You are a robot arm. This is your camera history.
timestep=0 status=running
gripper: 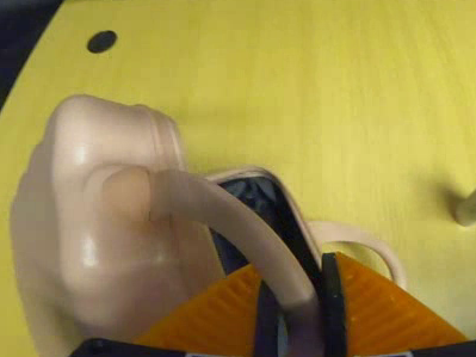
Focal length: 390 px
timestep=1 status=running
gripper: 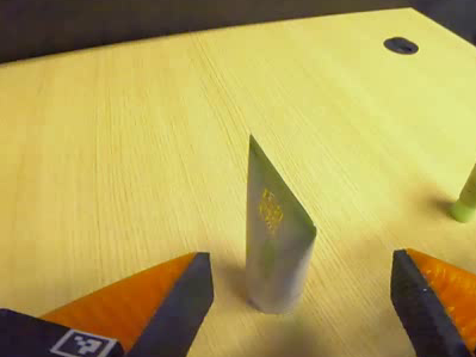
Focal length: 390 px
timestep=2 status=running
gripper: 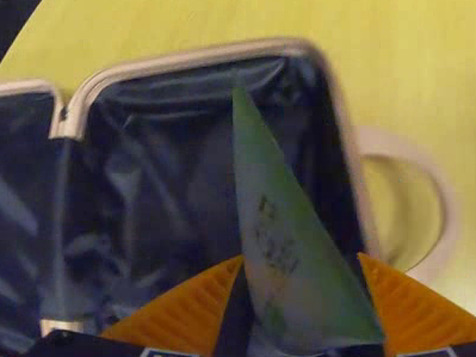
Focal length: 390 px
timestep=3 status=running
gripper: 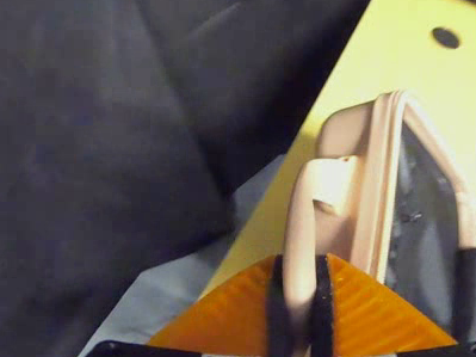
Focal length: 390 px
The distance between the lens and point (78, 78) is 42.5 cm.
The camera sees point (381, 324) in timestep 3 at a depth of 9.6 cm.
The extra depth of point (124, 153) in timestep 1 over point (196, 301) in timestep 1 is 21.6 cm.
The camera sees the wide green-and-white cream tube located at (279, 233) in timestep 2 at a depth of 11.7 cm.
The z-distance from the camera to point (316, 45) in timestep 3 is 63.5 cm.
